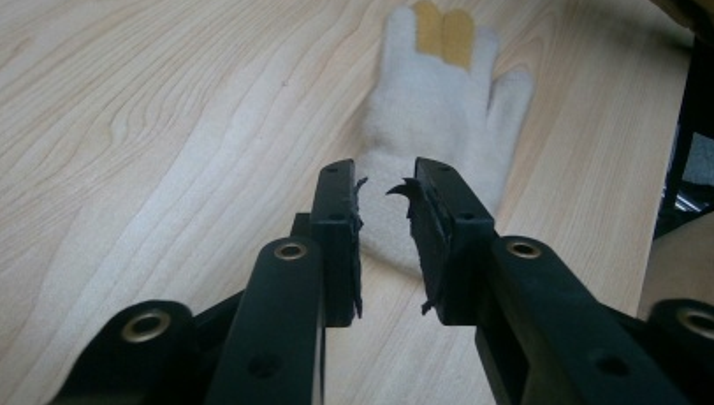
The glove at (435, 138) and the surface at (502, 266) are 0.135 m apart.
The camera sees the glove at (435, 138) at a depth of 0.197 m.
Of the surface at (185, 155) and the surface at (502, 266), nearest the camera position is the surface at (502, 266).
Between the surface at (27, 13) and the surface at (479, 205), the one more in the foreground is the surface at (479, 205).
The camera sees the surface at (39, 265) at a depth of 0.159 m.
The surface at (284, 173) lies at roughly 0.200 m from the camera.
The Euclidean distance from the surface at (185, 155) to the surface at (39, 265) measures 0.076 m.
